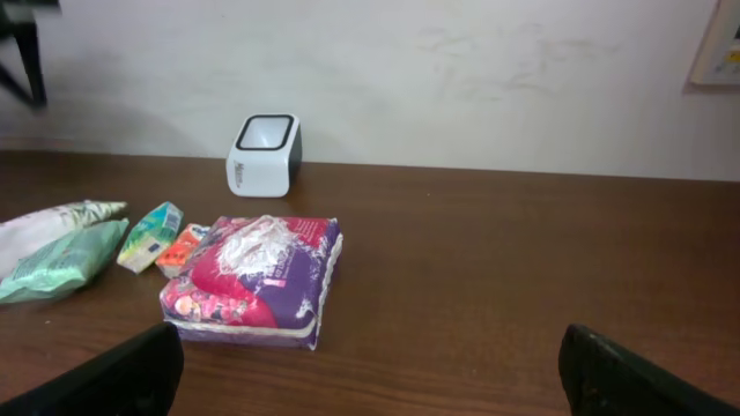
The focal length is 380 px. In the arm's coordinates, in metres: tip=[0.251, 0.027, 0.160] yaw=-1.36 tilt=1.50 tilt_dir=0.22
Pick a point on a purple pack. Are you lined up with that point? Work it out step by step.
Purple pack: pixel (257, 281)
Where the gripper would land if it went straight down: below the picture
Error right in the picture ≈ -0.089 m
Error up in the picture ≈ 0.158 m
Picture right, in the arm's axes = (cos(yaw), sin(yaw)) = (cos(-1.36), sin(-1.36)) = (0.209, -0.978)
Picture up, in the arm's axes = (-sin(yaw), cos(yaw)) = (0.978, 0.209)
Move = error right · picture right + error up · picture up = -0.089 · (0.209, -0.978) + 0.158 · (0.978, 0.209) = (0.136, 0.120) m
Target = tip + move = (0.251, 0.027) + (0.136, 0.120) = (0.387, 0.147) m
Distance to move = √(0.136² + 0.120²) = 0.181 m
Lined up (within 0.02 m)? 0.181 ≥ 0.02, so no
